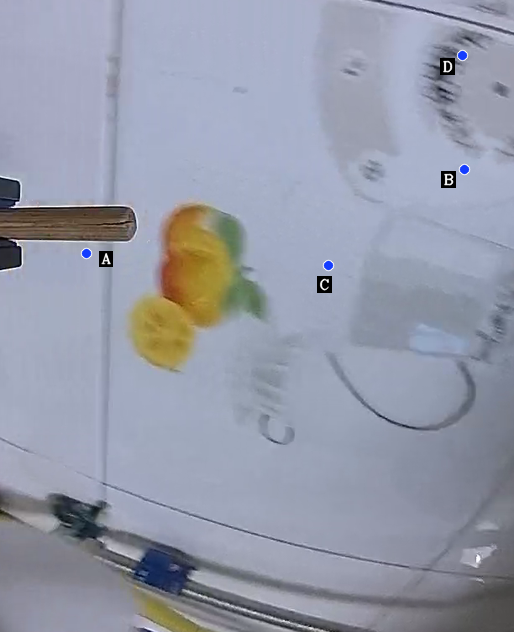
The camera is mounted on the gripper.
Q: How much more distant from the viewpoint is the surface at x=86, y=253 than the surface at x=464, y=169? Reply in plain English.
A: Subtracting the depth of the surface at x=464, y=169 from that of the surface at x=86, y=253 gives 2.3 inches.
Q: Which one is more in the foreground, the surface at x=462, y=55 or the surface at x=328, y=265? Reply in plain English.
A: From the camera's viewpoint, the closer of the surface at x=462, y=55 and the surface at x=328, y=265 is the surface at x=462, y=55.
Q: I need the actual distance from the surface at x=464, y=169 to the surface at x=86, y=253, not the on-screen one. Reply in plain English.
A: The surface at x=464, y=169 and the surface at x=86, y=253 are 7.3 inches apart.
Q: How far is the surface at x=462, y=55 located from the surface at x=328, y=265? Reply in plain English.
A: The surface at x=328, y=265 lies at a distance from the surface at x=462, y=55 of about 4.2 inches.
